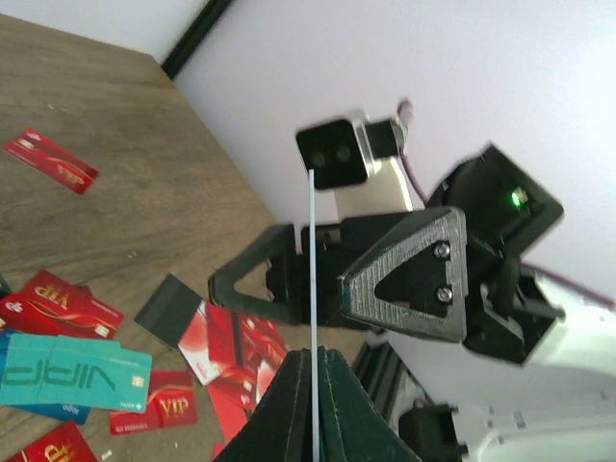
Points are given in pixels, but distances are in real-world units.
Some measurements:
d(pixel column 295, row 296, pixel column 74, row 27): 63.3cm.
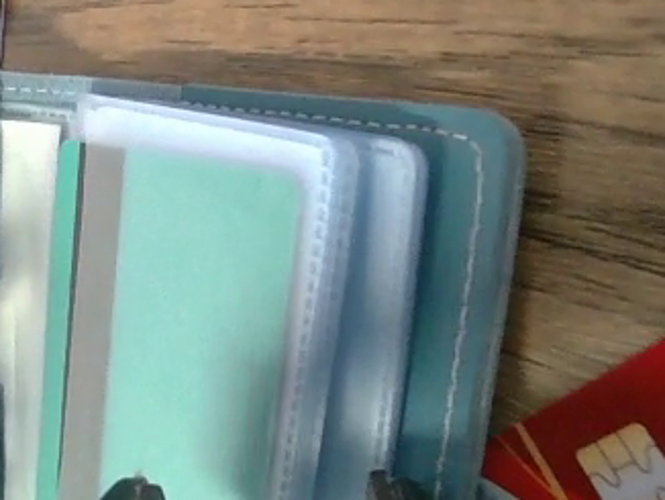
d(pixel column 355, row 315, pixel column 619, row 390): 2.8cm.
